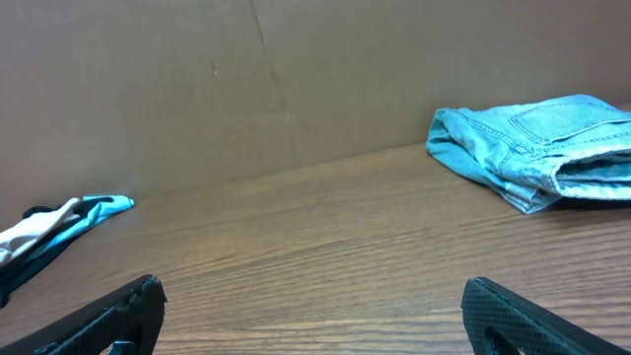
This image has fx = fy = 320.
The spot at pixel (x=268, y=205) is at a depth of 0.549m.
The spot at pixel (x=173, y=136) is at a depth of 0.647m.
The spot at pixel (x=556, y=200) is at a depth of 0.354m.
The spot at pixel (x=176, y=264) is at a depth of 0.462m.
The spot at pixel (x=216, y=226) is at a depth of 0.532m.
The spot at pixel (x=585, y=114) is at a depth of 0.447m.
